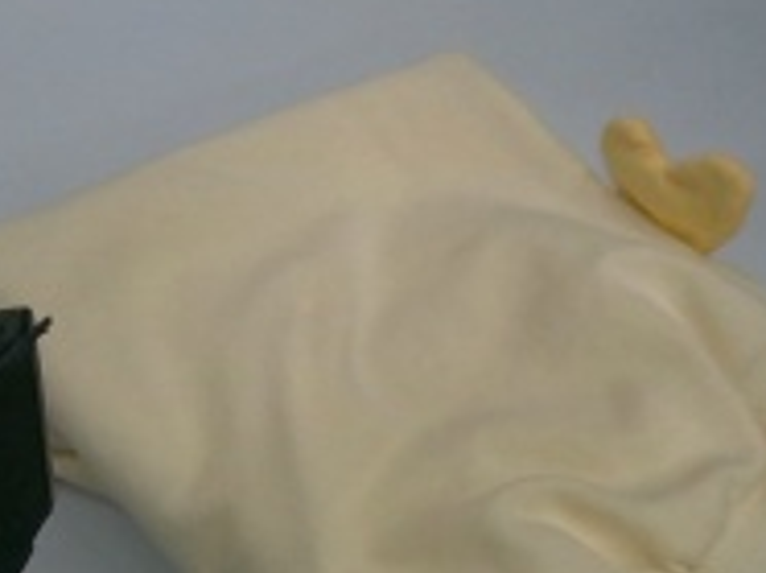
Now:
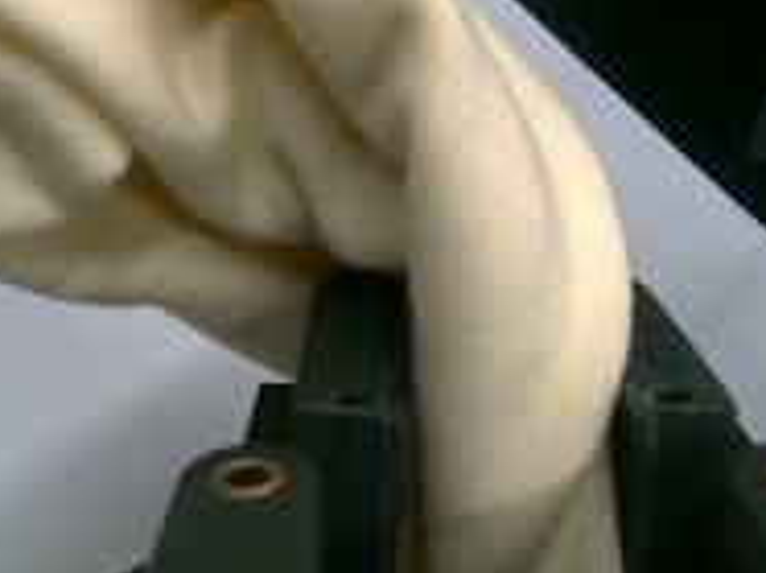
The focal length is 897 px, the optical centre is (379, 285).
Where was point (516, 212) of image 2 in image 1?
moved
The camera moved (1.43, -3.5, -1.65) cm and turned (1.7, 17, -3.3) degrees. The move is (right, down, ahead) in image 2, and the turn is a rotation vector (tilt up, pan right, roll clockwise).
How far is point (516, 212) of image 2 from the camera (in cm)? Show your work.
Same point in image 1: it moved, so can't triangulate
Estimated depth ≈ 7.8 cm
